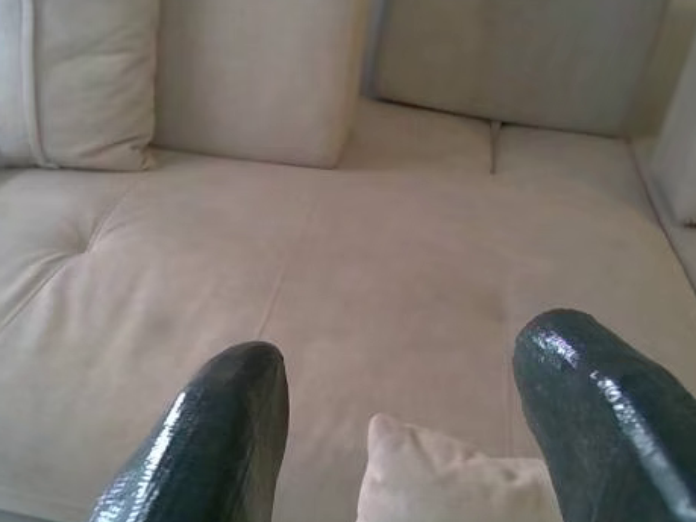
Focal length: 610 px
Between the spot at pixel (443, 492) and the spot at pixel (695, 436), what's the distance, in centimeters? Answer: approx. 38.0 cm
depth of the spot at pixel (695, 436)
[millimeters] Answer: approx. 63 mm
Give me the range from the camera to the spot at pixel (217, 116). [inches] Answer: approx. 38.7 in
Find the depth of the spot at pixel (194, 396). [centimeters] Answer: approx. 7.5 cm
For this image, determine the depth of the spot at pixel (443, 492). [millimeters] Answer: approx. 414 mm
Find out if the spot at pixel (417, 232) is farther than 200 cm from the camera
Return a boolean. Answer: false
